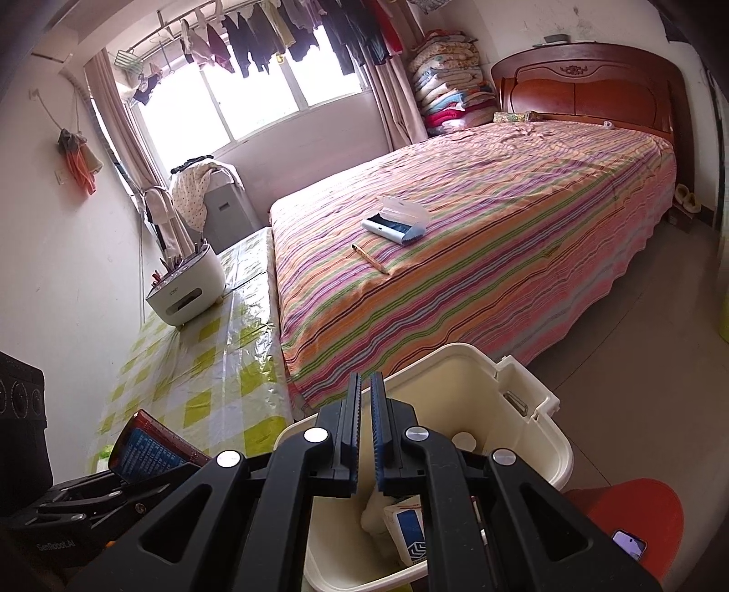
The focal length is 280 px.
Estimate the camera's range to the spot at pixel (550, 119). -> Approx. 1301 millimetres
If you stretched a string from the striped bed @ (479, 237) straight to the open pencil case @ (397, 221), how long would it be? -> Approx. 153 millimetres
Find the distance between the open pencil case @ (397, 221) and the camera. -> Approx. 497 millimetres
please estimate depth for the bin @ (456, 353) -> Approx. 260 millimetres
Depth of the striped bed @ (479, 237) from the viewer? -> Approx. 429 millimetres
